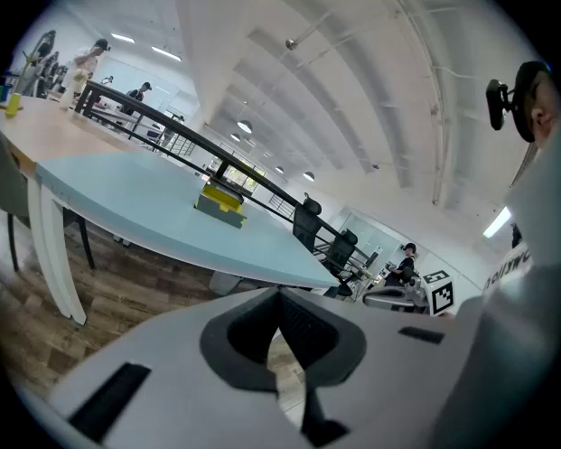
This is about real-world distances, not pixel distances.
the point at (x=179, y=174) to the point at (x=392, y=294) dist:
98.1 centimetres.
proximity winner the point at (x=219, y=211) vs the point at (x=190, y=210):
The point at (x=190, y=210).
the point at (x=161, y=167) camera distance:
52.4 centimetres.
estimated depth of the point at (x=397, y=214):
386.7 centimetres.
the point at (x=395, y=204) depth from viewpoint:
389.8 centimetres.
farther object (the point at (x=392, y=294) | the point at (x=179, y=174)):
The point at (x=179, y=174).
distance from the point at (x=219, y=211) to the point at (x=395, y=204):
545.6 centimetres.
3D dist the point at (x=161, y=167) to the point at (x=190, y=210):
42.1 centimetres.
